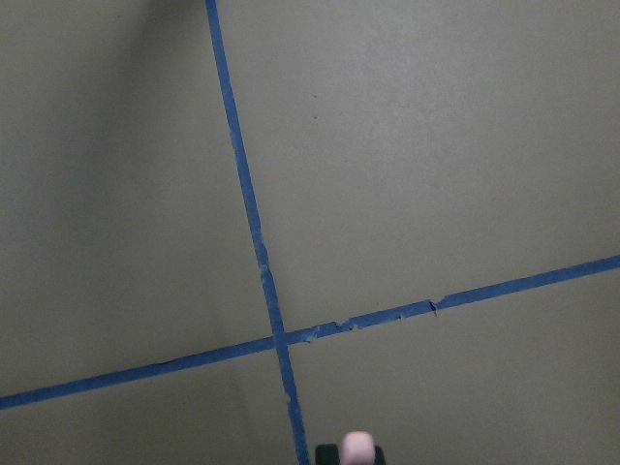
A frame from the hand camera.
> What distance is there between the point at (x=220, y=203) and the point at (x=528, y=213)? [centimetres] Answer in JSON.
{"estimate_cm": 26.3}
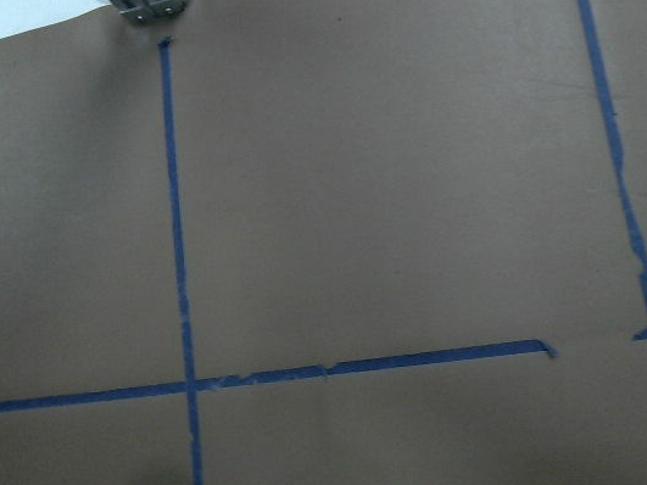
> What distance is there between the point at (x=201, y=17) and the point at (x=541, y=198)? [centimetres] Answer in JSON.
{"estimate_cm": 38.1}
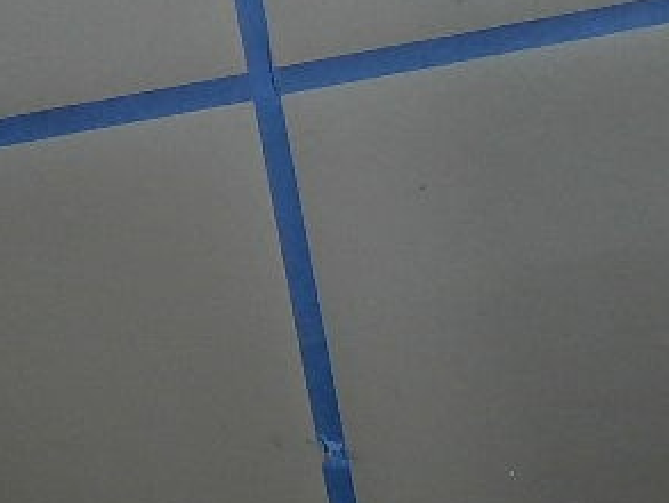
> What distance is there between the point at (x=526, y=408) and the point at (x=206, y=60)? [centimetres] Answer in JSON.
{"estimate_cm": 17.0}
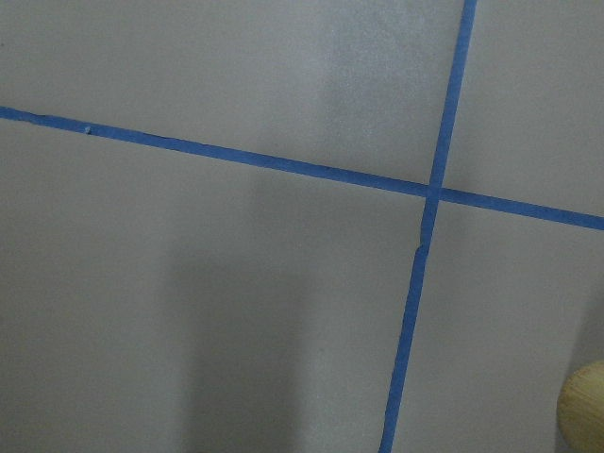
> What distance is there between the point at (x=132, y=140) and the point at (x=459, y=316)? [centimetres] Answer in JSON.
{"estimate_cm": 30.1}
